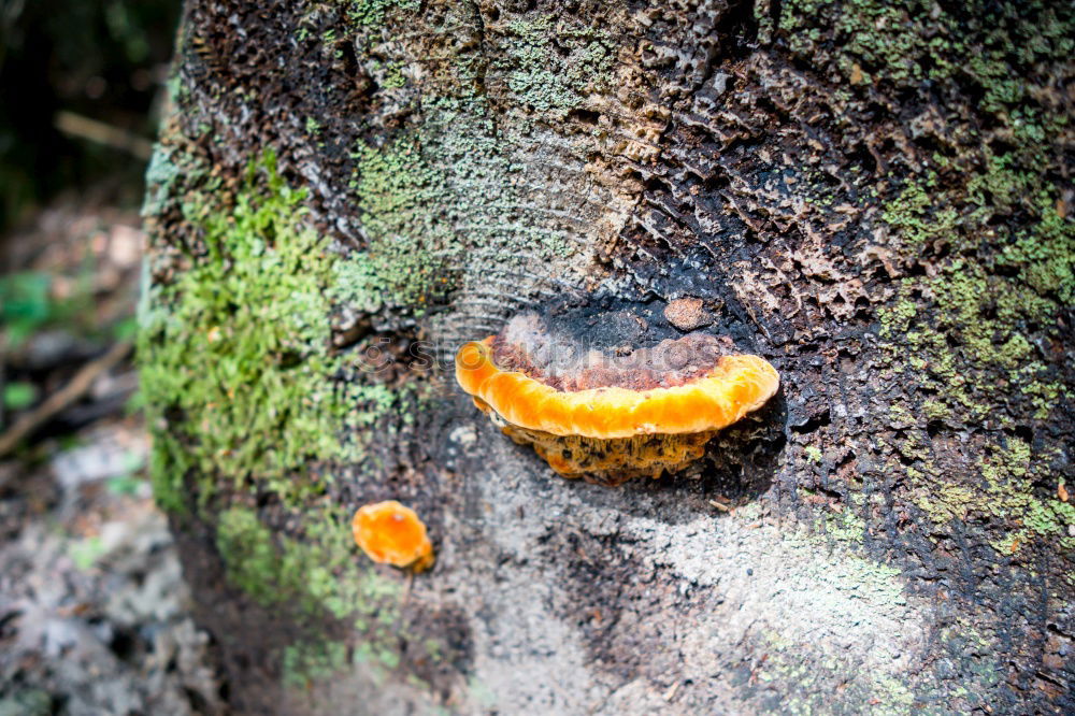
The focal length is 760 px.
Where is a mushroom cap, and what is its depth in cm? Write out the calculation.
Pixel: (614, 400)
Edge pixels: (459, 384), (765, 400)
Size in the image = sqrt((765 - 459)^2 + (400 - 384)^2) = 306 px
True size: about 9.6 cm
Distance = focal length * true size / size in the image = 760 * 9.6 / 306 = 23.8 cm
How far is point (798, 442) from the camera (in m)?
0.268
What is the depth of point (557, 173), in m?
0.267
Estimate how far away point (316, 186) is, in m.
0.307
